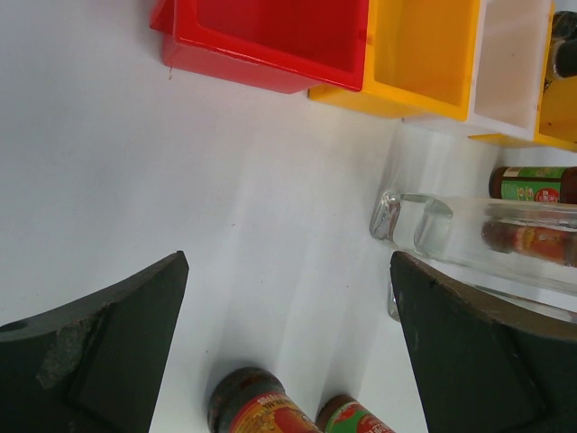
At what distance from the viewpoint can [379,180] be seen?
0.357 meters

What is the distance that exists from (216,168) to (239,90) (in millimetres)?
62

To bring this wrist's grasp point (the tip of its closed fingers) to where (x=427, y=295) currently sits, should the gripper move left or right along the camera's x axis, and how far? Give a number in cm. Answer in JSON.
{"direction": "right", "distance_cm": 4.4}

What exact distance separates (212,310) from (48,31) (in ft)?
0.689

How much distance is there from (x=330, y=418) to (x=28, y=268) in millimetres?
286

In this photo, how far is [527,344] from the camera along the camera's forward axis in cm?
6.3

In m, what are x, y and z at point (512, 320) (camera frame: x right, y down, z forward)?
(0.048, 0.022, 0.076)

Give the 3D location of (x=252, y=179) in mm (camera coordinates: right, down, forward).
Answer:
(-31, -31, 282)

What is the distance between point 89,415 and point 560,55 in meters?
0.483

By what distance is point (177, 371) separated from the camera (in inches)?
10.47

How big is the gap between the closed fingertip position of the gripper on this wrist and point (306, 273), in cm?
17.5

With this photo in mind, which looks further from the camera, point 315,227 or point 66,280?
point 315,227

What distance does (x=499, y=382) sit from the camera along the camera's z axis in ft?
0.234

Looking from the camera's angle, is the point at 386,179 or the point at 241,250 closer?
the point at 241,250

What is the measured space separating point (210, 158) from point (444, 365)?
211 millimetres

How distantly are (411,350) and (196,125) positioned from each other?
20.4cm

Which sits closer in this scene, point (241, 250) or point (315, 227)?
point (241, 250)

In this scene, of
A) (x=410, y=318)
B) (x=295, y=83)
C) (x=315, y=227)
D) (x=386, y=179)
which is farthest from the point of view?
(x=386, y=179)

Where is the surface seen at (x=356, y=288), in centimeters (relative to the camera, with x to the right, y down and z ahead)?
(6.6, 7.0, 35.8)

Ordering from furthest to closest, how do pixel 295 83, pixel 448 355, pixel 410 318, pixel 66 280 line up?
pixel 295 83, pixel 66 280, pixel 410 318, pixel 448 355

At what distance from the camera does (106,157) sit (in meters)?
0.224

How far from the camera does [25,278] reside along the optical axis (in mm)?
209

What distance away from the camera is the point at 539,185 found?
16.53 inches

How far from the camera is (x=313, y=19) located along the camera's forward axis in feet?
0.805

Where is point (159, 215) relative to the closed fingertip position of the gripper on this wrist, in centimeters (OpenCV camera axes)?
(-9.1, -2.1, 9.7)

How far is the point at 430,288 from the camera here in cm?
10.7

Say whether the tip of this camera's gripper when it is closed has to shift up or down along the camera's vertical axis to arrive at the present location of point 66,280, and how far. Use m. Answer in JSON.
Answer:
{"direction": "down", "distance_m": 0.021}
